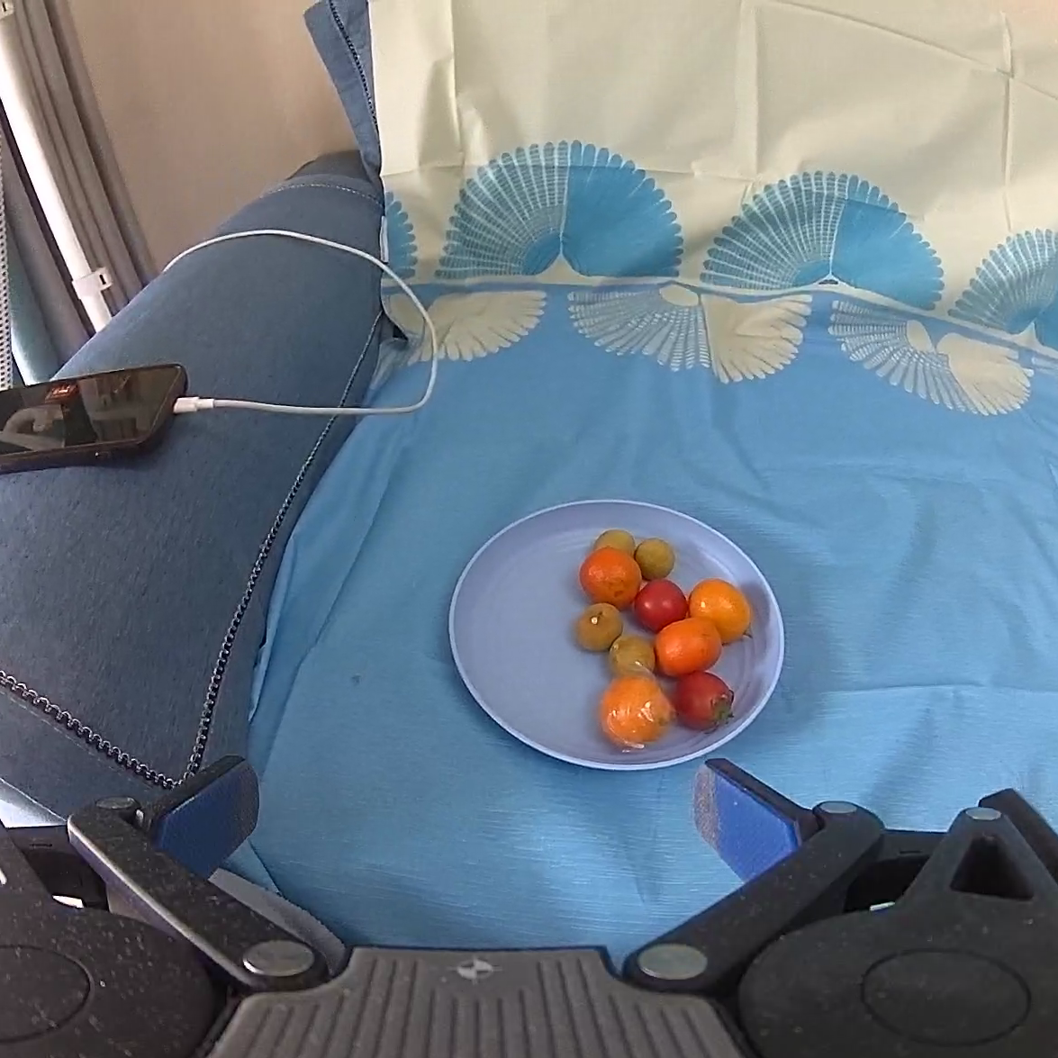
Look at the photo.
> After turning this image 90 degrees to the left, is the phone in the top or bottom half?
Bottom
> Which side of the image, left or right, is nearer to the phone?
Left
